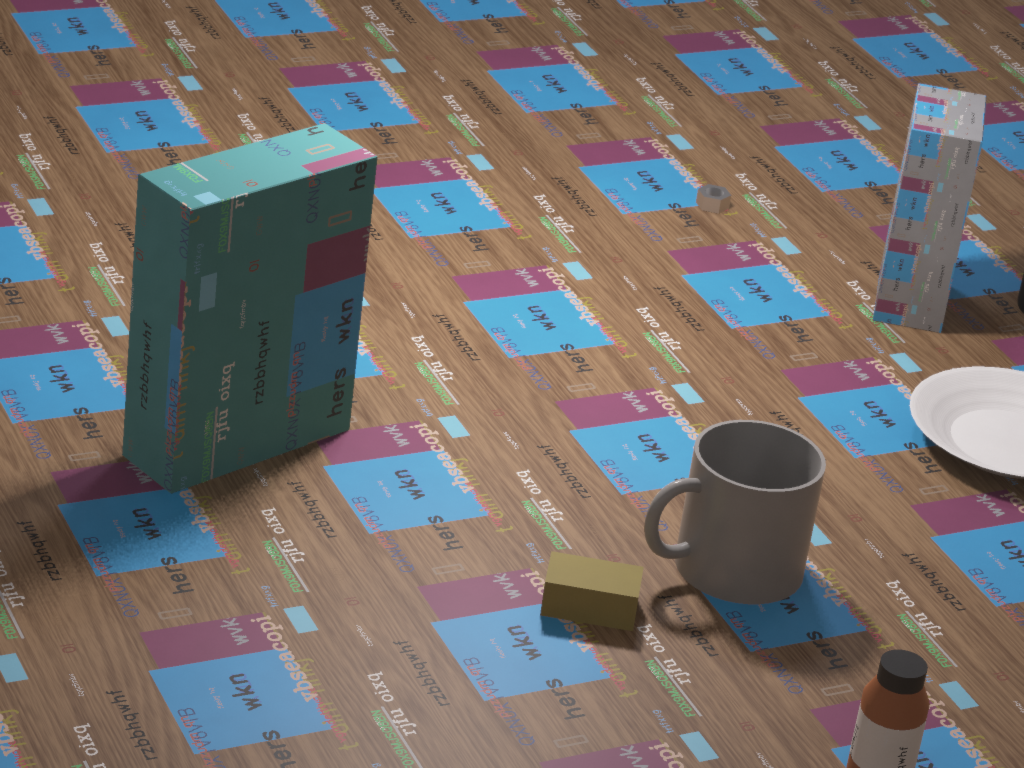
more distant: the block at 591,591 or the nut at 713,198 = the nut
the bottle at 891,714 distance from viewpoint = 185 cm
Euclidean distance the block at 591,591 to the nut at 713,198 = 64 cm
